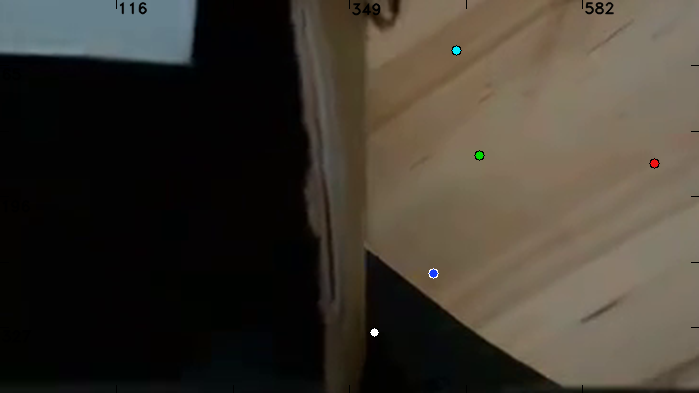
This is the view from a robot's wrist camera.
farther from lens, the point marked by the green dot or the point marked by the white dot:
the point marked by the green dot
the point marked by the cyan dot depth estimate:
30.9 cm
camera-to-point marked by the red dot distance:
30.1 cm
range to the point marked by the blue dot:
31.6 cm
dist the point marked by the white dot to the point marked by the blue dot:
24.7 cm
